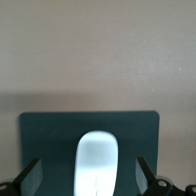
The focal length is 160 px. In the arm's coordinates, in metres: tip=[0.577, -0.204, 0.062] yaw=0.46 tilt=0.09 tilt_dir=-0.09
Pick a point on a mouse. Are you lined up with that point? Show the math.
Mouse: at (95, 162)
Where the gripper would land: (88, 136)
Error right in the image ≈ 0.009 m
Error up in the image ≈ -0.041 m
Image right, in the arm's axes = (cos(yaw), sin(yaw)) = (cos(0.46), sin(0.46)) = (0.896, 0.444)
Image up, in the arm's axes = (-sin(yaw), cos(yaw)) = (-0.444, 0.896)
Move = error right × image right + error up × image up = 0.009 × (0.896, 0.444) + (-0.041) × (-0.444, 0.896) = (0.026, -0.033) m
New position = tip + move = (0.577, -0.204) + (0.026, -0.033) = (0.603, -0.237) m
Length of the move = √(0.026² + (-0.033)²) = 0.042 m
Lined up (within 0.02 m)? 0.042 ≥ 0.02, so no
